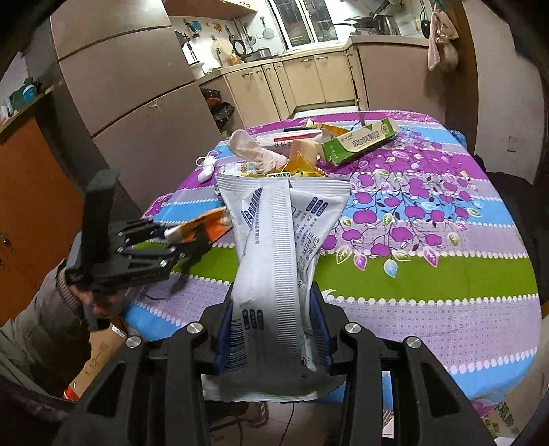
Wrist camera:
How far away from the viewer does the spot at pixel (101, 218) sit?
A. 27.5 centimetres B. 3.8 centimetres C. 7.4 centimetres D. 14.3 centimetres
D

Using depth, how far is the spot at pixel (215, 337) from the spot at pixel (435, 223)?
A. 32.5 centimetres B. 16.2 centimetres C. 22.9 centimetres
C

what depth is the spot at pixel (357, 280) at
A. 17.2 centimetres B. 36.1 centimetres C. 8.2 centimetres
A

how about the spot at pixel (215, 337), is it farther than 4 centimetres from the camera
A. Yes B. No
A

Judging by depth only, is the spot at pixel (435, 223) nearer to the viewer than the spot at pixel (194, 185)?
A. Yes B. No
A

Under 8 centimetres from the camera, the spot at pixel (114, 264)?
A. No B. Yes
A

